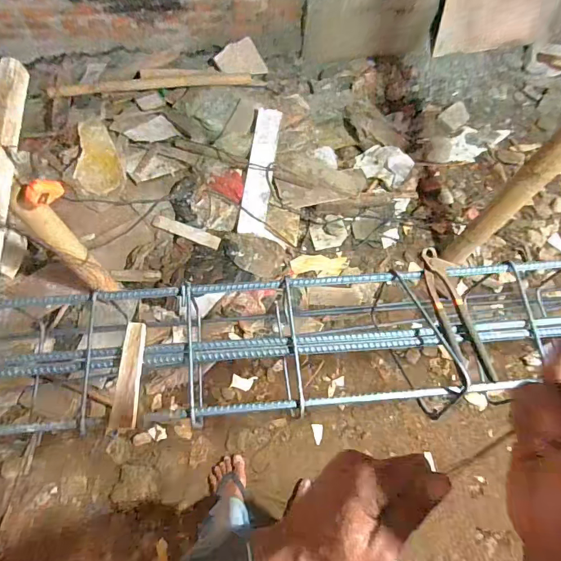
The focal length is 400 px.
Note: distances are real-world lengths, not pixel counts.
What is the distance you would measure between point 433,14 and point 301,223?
112.1 centimetres

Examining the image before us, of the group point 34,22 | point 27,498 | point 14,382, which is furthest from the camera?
point 34,22

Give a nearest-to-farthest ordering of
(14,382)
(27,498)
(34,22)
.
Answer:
(27,498), (14,382), (34,22)

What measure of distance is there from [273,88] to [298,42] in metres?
0.252

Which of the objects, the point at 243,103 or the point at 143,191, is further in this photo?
the point at 243,103

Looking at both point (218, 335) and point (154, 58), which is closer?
point (218, 335)

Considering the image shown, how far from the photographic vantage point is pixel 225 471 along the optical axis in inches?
49.03

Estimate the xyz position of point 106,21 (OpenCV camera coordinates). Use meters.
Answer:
(-0.758, -1.130, 1.707)

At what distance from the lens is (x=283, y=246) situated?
58.68 inches

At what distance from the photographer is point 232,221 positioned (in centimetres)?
149.1

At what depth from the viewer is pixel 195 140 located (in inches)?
62.53

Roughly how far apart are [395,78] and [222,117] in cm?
86.4

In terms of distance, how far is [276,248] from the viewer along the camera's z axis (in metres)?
1.481

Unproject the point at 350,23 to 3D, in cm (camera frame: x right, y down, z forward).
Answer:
(31.8, -116.9, 182.1)

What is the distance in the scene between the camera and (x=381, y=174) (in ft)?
5.511

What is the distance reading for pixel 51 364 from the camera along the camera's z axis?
143.1 cm

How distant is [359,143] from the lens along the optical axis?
1.733m

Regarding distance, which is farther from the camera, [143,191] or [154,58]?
[154,58]

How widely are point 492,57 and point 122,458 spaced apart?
2353 mm

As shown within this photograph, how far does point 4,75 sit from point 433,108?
170.1 cm

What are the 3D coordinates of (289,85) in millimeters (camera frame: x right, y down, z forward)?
(42, -917, 1876)

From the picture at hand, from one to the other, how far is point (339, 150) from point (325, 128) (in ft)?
0.432

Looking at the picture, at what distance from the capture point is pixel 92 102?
1.700m
